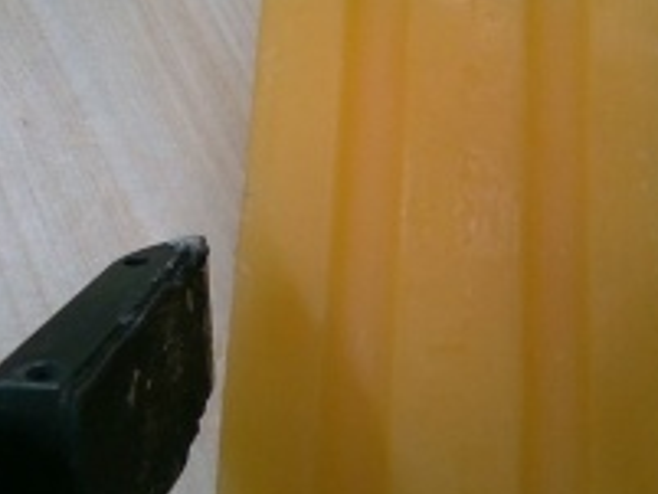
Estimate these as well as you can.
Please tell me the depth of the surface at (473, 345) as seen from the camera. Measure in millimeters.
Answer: 111 millimeters
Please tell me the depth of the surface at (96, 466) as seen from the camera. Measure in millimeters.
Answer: 70 millimeters
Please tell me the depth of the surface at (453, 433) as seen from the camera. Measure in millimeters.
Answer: 109 millimeters
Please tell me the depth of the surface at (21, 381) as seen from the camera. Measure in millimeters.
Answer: 66 millimeters
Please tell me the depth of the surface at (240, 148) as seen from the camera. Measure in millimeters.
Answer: 149 millimeters
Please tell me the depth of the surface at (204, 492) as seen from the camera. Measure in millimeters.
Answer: 139 millimeters
